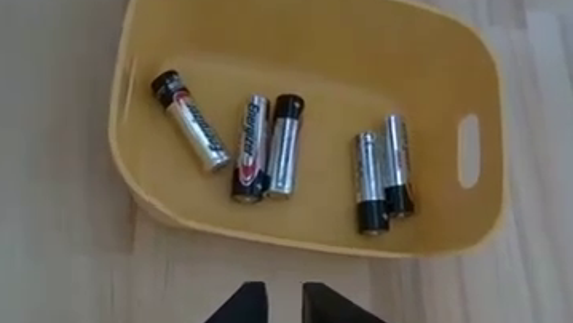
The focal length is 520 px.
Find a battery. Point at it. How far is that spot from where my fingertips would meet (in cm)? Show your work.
Where the fingertips would meet: at (280, 305), depth ≈ 10.9 cm
Battery: at (173, 95), depth ≈ 23.2 cm
Forward = object depth − fingertip depth = 23.2 − 10.9 = 12.3 cm
Right of the fingertips ≈ -3.6 cm
Down from the fingertips ≈ -7.3 cm
Total distance = √(forward² + right² + down²) = √(12.3² + (-3.6)² + (-7.3)²) = 14.7 cm
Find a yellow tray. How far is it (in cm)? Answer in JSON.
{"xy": [265, 29], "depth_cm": 23.4}
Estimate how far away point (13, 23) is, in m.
0.238
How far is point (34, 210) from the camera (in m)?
0.221
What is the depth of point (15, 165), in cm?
22.3
